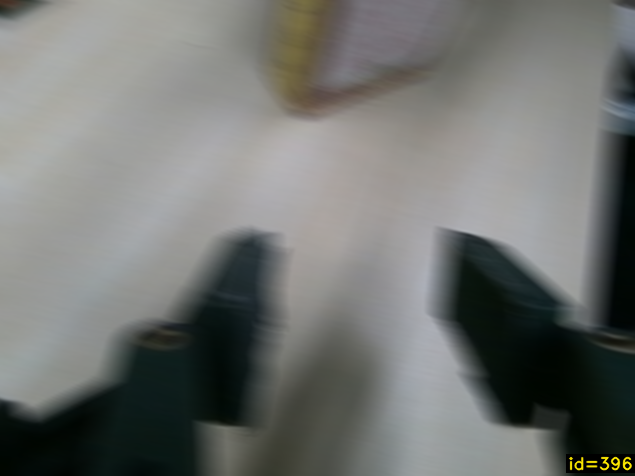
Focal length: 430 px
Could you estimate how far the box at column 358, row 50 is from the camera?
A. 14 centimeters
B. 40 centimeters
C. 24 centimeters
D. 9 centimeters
A
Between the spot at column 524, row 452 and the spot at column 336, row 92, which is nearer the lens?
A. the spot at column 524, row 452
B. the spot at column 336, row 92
A
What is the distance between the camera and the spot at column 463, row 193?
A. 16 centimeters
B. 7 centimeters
A
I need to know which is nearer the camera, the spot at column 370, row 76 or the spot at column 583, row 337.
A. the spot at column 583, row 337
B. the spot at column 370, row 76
A
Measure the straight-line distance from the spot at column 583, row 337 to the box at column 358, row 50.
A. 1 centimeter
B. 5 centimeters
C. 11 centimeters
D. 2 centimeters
C
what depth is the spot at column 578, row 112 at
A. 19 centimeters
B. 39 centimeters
A
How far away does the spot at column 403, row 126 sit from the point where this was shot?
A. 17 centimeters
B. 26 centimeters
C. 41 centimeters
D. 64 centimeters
A
